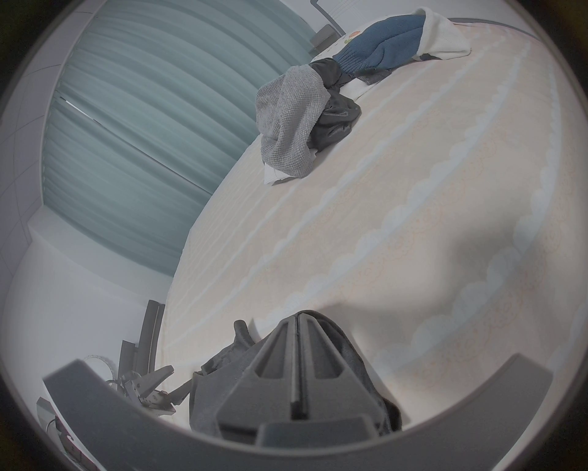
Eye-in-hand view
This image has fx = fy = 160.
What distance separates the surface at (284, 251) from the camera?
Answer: 188 mm
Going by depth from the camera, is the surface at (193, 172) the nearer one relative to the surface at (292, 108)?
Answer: nope
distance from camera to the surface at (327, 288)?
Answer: 126 mm
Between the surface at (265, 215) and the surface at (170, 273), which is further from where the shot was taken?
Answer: the surface at (170, 273)
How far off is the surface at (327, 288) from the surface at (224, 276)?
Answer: 231 mm
